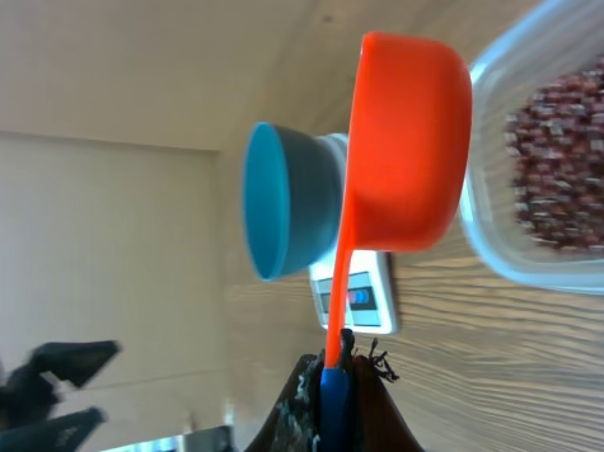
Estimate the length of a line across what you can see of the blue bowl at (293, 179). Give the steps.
Physical size ~ 13.5 cm
Opposite edges: (292, 131), (292, 272)
Apparent size = 272 - 131 = 141 px
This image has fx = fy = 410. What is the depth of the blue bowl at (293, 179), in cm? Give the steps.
Distance from the camera = focal length * physical size / apparent size = 410 * 13.5 / 141 = 39.3 cm
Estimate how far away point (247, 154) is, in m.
0.483
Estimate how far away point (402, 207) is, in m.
0.095
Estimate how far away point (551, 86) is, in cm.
20.3
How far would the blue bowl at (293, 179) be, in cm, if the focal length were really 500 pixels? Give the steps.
Distance from the camera = focal length * physical size / apparent size = 500 * 13.5 / 141 = 47.9 cm
